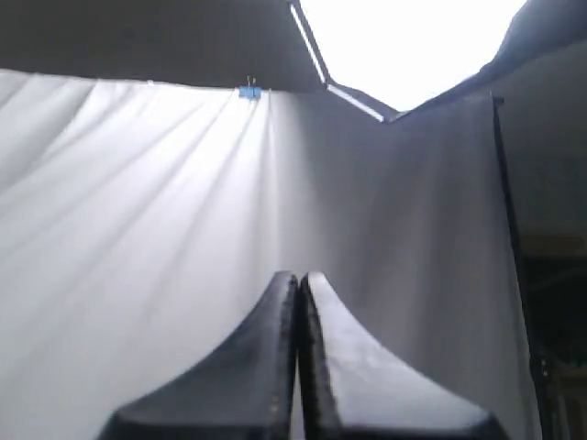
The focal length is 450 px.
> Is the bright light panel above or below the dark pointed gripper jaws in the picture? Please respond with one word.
Above
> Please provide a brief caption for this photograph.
Gripper facing hanging pale curtains
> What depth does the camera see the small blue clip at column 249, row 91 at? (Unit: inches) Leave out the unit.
43.0
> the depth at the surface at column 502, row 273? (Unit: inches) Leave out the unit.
33.3
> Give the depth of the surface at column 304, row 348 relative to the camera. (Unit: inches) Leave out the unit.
3.9
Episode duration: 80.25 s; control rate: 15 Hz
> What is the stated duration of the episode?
The stated duration of the episode is 80.25 s.
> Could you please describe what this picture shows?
The picture shows the dark, pointed jaws of a gripper in front of tall, pale hanging fabric, with a bright light panel overhead.
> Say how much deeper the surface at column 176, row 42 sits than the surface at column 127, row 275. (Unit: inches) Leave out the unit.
42.2
